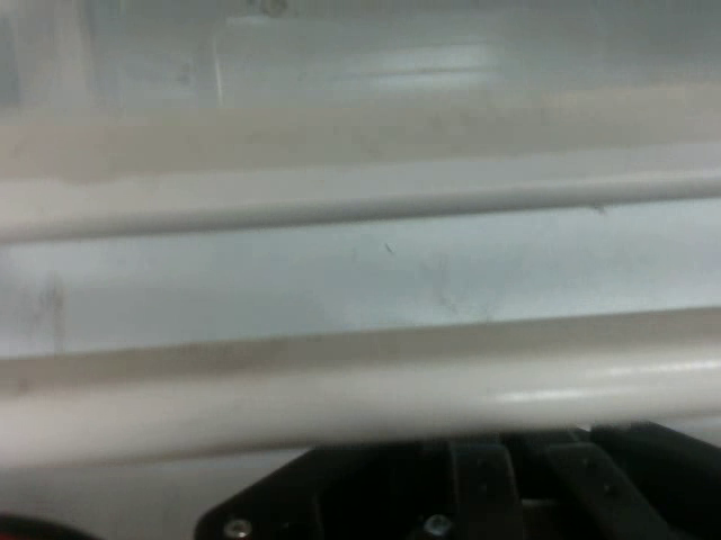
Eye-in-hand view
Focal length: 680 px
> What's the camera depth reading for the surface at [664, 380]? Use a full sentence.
The range from the camera to the surface at [664, 380] is 14.2 cm.
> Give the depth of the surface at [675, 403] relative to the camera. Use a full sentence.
From the lens, the surface at [675, 403] is about 14.2 cm away.
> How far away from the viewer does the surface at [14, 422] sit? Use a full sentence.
Relative to the camera, the surface at [14, 422] sits at a depth of 13.8 cm.
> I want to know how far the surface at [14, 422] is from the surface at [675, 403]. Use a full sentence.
The vector from the surface at [14, 422] to the surface at [675, 403] has a length of 13.5 cm.
